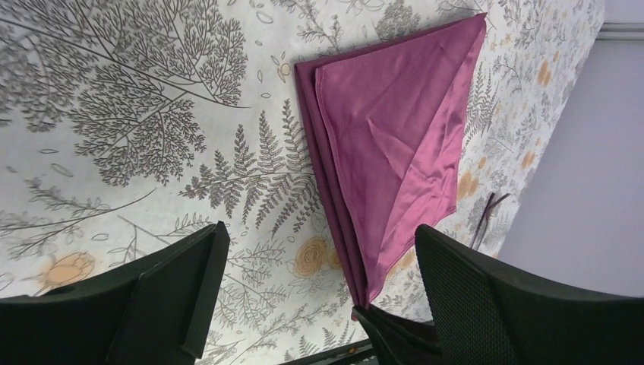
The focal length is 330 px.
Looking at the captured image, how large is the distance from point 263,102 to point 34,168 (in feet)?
0.384

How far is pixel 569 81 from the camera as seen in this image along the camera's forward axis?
68.4 centimetres

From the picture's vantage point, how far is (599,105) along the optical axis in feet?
2.413

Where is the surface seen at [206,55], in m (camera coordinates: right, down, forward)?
(-0.061, -0.069, 0.171)

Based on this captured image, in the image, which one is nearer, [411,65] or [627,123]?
[411,65]

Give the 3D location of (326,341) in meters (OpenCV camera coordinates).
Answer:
(0.003, 0.170, 0.356)

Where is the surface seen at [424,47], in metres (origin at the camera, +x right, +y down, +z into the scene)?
(0.088, -0.120, 0.282)

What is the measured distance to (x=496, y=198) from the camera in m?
0.605

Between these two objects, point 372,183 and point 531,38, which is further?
point 531,38

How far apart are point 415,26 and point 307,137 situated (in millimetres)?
144

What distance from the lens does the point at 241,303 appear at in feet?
0.818

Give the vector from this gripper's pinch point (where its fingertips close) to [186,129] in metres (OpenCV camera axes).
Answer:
(-0.072, -0.049, 0.028)

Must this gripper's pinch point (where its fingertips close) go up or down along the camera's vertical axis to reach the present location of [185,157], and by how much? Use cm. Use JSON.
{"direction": "up", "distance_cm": 3.4}

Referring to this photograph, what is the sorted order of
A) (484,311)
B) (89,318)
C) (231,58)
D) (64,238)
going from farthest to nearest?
(231,58), (64,238), (484,311), (89,318)

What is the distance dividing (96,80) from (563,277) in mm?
905

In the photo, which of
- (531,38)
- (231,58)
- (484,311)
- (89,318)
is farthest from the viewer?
(531,38)

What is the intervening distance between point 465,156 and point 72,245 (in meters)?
0.431

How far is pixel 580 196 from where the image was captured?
2.392 feet

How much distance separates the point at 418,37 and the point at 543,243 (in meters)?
0.708

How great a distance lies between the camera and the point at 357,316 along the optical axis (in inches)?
12.06

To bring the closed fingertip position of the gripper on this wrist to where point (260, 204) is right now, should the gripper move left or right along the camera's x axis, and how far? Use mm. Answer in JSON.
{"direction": "left", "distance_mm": 42}

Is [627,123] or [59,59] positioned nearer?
[59,59]

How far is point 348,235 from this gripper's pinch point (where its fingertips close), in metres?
0.136

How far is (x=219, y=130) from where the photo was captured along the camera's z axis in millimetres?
190

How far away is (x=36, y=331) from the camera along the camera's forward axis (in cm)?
5.2

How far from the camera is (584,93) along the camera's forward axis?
756 millimetres

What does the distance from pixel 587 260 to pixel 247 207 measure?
0.807 metres
